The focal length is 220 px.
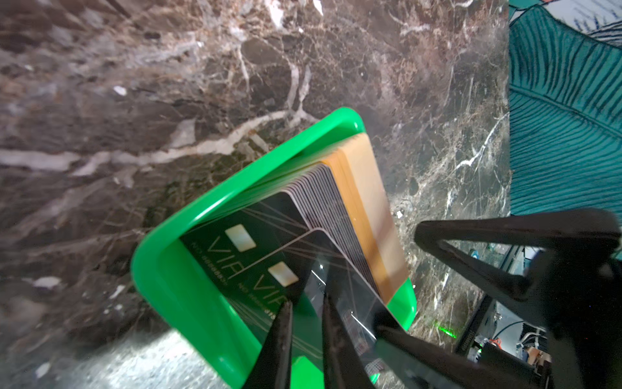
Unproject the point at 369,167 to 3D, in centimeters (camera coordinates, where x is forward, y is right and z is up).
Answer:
(9.9, 2.9, 0.9)

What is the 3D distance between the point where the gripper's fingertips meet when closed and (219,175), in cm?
6.9

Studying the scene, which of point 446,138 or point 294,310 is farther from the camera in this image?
point 446,138

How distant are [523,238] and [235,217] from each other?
0.451ft

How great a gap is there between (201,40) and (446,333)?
371mm

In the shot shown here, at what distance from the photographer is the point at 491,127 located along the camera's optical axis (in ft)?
1.007

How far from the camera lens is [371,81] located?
0.519ft

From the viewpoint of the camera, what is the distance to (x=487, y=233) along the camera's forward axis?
0.377 feet

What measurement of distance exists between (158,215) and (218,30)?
8.0 cm

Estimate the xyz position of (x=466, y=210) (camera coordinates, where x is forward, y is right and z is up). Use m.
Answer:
(0.281, 0.210, -0.027)

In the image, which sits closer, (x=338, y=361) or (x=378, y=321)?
(x=338, y=361)

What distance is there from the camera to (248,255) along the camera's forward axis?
90mm

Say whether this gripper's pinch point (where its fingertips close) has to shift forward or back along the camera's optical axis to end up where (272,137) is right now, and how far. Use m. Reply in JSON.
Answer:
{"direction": "forward", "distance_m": 0.023}

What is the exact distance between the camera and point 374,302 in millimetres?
92

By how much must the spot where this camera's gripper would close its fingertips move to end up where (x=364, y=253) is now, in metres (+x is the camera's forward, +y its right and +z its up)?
(0.008, 0.029, 0.022)

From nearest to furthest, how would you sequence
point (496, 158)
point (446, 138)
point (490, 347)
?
point (446, 138) → point (490, 347) → point (496, 158)

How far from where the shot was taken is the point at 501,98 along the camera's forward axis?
321mm

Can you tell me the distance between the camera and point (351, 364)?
2.42 inches

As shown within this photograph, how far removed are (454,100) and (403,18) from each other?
11.2cm

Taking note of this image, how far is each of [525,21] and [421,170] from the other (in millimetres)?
373

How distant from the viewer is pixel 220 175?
0.340ft

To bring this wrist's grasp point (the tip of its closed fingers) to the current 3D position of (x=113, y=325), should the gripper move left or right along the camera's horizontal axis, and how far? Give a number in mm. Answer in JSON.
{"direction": "left", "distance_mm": 74}

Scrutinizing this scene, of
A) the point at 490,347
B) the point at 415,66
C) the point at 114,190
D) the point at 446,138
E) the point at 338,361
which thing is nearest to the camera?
the point at 338,361

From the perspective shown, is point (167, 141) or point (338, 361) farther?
point (167, 141)

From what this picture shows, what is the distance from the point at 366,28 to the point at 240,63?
0.099 metres

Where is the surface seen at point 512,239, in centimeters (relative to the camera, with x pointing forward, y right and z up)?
(11.0, 10.5, -2.5)

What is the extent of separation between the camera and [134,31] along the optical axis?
0.082 m
